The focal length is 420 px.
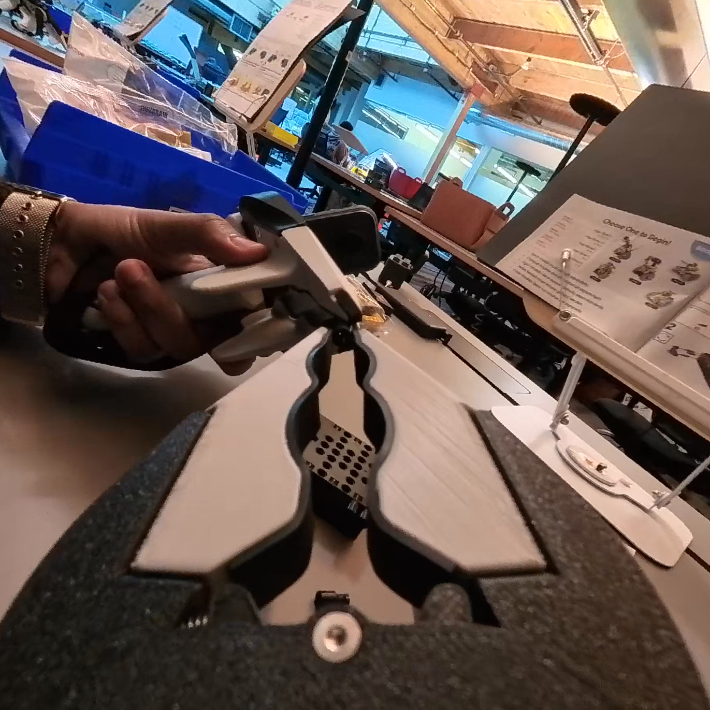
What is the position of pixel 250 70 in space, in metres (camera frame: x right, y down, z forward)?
(-0.314, -0.839, 1.280)

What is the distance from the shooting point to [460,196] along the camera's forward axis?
2.40 m

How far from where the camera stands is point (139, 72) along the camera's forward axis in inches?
21.05

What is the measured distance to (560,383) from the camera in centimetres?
206.4

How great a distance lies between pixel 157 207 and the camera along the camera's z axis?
1.431ft

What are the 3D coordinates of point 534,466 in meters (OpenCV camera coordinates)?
(0.035, 0.022, 0.081)

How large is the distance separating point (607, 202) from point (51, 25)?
2.26 metres

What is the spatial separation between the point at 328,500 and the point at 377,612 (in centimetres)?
5.9

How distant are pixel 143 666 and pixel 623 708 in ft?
0.18

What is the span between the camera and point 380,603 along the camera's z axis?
204 millimetres

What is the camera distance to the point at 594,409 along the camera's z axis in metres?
2.13

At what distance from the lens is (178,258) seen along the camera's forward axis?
0.22 meters

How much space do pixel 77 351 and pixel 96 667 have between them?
20.9 cm

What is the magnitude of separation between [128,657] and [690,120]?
64.4cm

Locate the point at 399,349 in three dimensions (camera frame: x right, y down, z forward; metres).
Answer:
(0.056, -0.004, 0.546)

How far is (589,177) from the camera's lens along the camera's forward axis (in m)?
0.51

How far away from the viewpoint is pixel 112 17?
172.12 inches
